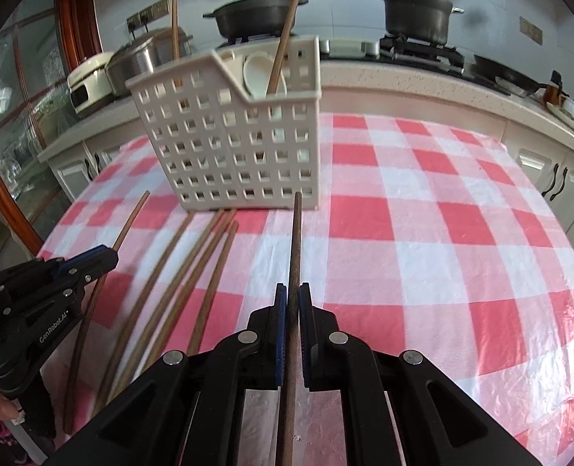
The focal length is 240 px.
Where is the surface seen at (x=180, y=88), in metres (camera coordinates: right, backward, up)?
(-0.078, -0.137, 0.104)

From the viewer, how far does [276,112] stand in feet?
0.490

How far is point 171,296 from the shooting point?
16.9cm

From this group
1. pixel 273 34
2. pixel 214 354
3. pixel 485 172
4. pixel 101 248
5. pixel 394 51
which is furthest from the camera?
pixel 273 34

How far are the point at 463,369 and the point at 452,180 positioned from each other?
8.60 inches

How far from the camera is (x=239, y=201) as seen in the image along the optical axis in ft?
0.715

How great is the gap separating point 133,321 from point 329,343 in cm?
16.5

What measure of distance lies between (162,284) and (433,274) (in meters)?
0.220

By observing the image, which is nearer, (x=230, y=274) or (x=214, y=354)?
(x=214, y=354)

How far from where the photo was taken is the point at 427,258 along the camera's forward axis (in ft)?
0.550

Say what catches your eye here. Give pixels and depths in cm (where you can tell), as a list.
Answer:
- darker chopstick (294, 241)
- basket (232, 145): 17.3 cm
- red-and-white checked cloth (425, 229): 18.9 cm
- glass door (17, 113)
- white spoon (257, 71): 18.1 cm

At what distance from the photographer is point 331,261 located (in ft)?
0.585

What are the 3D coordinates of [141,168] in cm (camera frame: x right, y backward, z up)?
(-25.1, -34.4, 11.1)

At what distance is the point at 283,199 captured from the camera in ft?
0.690

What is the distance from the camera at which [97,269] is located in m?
0.137

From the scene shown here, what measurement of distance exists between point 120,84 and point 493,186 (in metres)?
0.991

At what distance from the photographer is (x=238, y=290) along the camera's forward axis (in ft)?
0.559

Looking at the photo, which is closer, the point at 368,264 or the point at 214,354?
the point at 214,354
